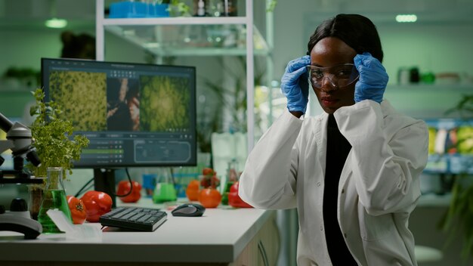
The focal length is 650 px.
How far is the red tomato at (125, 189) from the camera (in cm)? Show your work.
Endpoints: (116, 191), (141, 191)
Actual span ≈ 10.1 cm
Span in pixels = 141 - 116 = 25 px
Depth = focal length * actual span / span in pixels = 650 * 10.1 / 25 = 262.6 cm
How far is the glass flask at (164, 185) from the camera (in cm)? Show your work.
Endpoints: (164, 167), (164, 202)
Actual span ≈ 14.3 cm
Span in pixels = 202 - 167 = 35 px
Depth = focal length * actual span / span in pixels = 650 * 14.3 / 35 = 265.6 cm
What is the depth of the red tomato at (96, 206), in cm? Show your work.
Endpoints: (80, 199), (112, 199)
Actual span ≈ 9.6 cm
Span in pixels = 112 - 80 = 32 px
Depth = focal length * actual span / span in pixels = 650 * 9.6 / 32 = 195.0 cm
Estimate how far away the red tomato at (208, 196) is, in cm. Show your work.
Endpoints: (198, 198), (221, 198)
Actual span ≈ 8.6 cm
Span in pixels = 221 - 198 = 23 px
Depth = focal length * actual span / span in pixels = 650 * 8.6 / 23 = 243.0 cm
